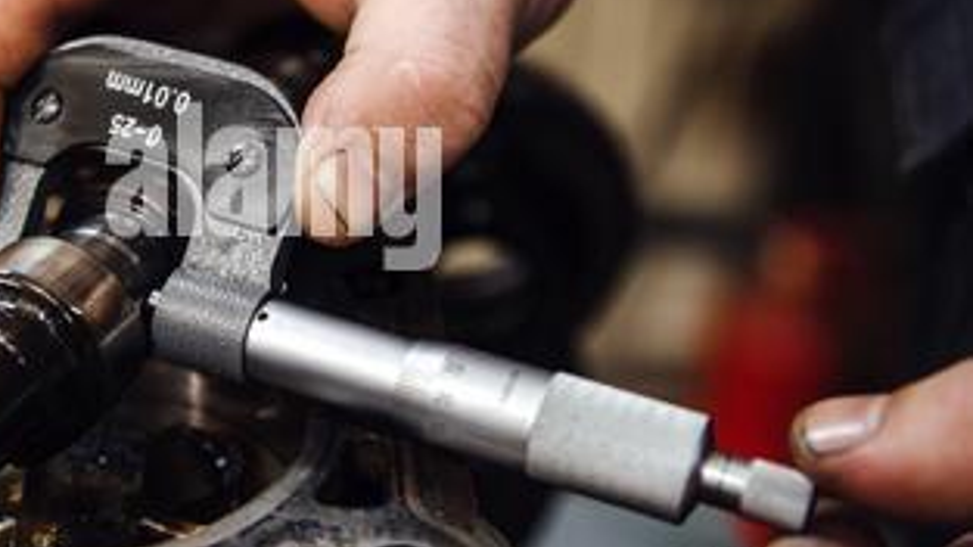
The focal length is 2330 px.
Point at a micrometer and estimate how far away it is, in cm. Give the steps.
Pixel: (331, 349)
Edge pixels: (20, 94), (797, 529)
Size in the image = sqrt((797 - 20)^2 + (529 - 94)^2) = 890 px
Physical size: about 12.3 cm
Depth = focal length * physical size / size in the image = 2330 * 12.3 / 890 = 32.2 cm
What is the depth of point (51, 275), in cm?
31.8
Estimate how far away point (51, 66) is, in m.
0.348
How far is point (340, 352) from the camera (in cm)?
31.7
